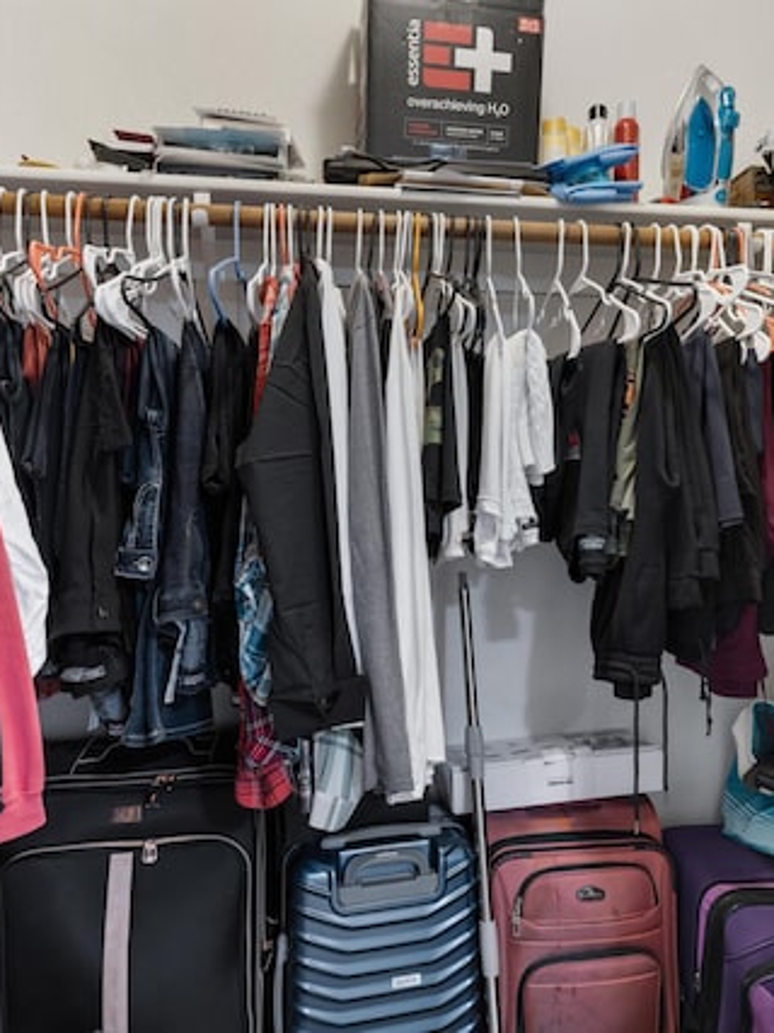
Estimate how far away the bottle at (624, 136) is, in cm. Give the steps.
Edges: (625, 102), (625, 180)
Actual size across the view ≈ 16.4 cm
Size in pixels = 180 - 102 = 78 px
Focal length ≈ 740 px
Depth = focal length * actual size / size in pixels = 740 * 16.4 / 78 = 155.6 cm
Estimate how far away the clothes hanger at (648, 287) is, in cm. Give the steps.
Edges: (627, 222), (643, 335)
Actual size across the view ≈ 20.3 cm
Size in pixels = sqrt((643 - 627)^2 + (335 - 222)^2) = 114 px
Depth = focal length * actual size / size in pixels = 740 * 20.3 / 114 = 131.8 cm
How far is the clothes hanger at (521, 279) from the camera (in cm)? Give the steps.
Edges: (520, 219), (525, 329)
Actual size across the view ≈ 23.3 cm
Size in pixels = sqrt((525 - 520)^2 + (329 - 219)^2) = 110 px
Depth = focal length * actual size / size in pixels = 740 * 23.3 / 110 = 156.7 cm
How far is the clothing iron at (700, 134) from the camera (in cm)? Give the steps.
Edges: (704, 66), (687, 201)
Actual size across the view ≈ 28.8 cm
Size in pixels = sqrt((704 - 687)^2 + (201 - 66)^2) = 136 px
Depth = focal length * actual size / size in pixels = 740 * 28.8 / 136 = 156.7 cm
